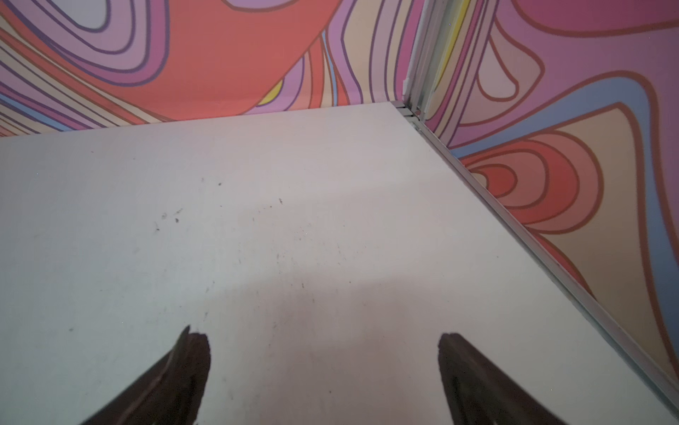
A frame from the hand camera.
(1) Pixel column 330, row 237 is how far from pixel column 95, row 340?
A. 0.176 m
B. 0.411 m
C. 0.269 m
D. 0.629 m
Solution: A
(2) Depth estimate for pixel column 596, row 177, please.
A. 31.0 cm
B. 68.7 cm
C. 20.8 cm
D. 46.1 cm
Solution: C
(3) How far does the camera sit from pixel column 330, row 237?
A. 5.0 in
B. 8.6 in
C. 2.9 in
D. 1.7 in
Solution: B
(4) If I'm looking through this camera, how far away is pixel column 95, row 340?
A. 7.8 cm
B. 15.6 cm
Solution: B
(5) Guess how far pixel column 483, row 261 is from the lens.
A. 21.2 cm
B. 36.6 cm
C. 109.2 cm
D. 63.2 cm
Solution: A
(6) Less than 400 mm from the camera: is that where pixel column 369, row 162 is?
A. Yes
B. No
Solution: A
